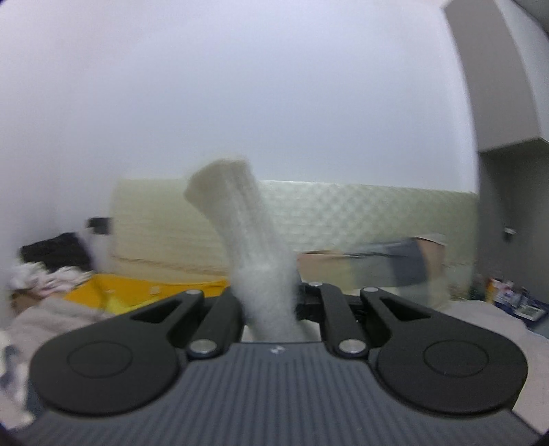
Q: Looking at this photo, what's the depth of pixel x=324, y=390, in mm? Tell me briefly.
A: Estimated at 43 mm.
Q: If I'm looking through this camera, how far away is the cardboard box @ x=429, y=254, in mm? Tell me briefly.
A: About 976 mm.
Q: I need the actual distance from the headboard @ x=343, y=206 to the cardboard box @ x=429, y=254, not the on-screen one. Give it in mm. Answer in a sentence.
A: It comes to 452 mm.
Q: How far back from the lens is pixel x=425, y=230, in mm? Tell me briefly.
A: Around 1060 mm.
